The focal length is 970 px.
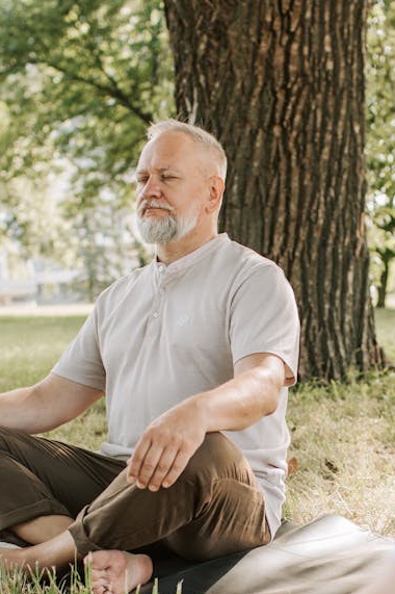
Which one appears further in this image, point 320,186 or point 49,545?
point 320,186

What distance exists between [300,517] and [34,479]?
112 centimetres

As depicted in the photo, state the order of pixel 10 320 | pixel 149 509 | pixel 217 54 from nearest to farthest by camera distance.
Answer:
pixel 149 509 → pixel 217 54 → pixel 10 320

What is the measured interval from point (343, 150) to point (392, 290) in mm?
36706

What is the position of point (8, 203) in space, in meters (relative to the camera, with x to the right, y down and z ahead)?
(-5.89, -2.87, 31.40)

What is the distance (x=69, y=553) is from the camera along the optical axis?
10.3 ft

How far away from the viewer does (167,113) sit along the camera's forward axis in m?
16.4

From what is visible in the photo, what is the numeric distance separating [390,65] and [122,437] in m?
7.84

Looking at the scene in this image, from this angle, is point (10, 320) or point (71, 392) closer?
point (71, 392)

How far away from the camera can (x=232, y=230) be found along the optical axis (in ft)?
22.0

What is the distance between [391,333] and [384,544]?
1208cm

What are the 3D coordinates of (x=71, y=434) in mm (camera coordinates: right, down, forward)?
(-791, 860, 6068)

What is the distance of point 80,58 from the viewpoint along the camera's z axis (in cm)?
1872

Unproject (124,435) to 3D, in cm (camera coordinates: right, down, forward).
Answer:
(-28, 53, 372)

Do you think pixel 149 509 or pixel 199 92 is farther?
pixel 199 92

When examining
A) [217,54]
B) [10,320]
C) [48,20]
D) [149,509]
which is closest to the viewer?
[149,509]

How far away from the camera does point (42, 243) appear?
3269 centimetres

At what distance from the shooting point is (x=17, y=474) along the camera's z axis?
11.4 feet

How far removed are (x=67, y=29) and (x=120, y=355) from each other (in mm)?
15647

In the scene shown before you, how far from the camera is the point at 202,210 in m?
3.77

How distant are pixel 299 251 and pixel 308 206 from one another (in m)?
0.31

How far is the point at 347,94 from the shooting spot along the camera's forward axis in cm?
678

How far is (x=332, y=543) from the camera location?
3.47 meters
